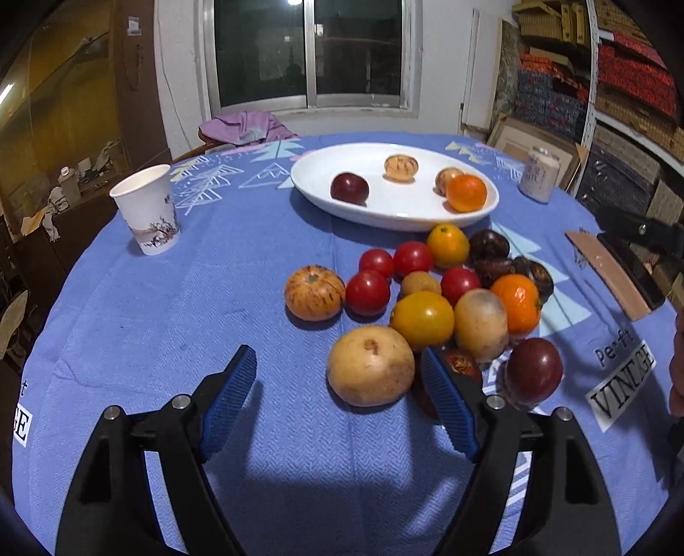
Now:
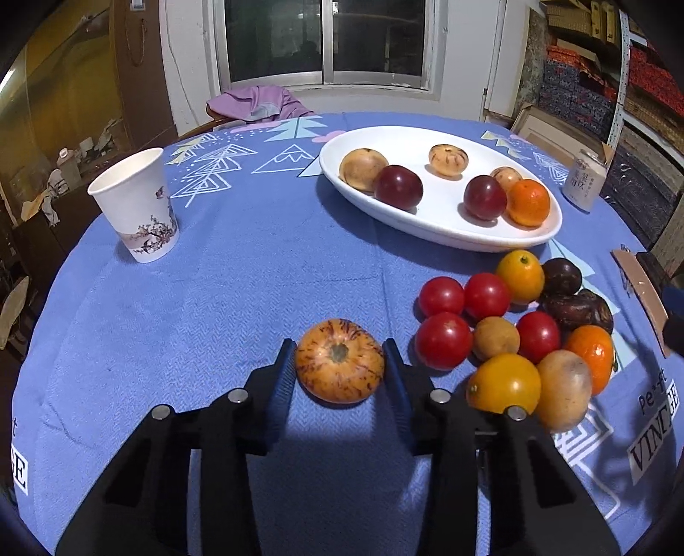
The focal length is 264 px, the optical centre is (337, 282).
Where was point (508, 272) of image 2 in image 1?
[431, 240]
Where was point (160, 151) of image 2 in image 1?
[167, 166]
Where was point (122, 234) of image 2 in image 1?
[135, 230]
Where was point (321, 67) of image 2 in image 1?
[305, 91]
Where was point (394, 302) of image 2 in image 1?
[341, 269]
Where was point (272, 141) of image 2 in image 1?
[257, 161]
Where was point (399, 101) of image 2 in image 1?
[379, 120]
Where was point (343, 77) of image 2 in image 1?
[326, 100]
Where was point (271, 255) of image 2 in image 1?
[251, 244]
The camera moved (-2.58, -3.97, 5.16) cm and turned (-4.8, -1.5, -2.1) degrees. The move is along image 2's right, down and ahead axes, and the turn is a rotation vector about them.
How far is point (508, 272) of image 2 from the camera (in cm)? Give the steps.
Match in image 1: (431, 240)
Lens distortion: too large to triangulate
Estimated depth ≈ 14.2 cm
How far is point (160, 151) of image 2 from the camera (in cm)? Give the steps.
Match in image 1: (167, 166)
Lens distortion: too large to triangulate
Estimated depth ≈ 15.6 cm
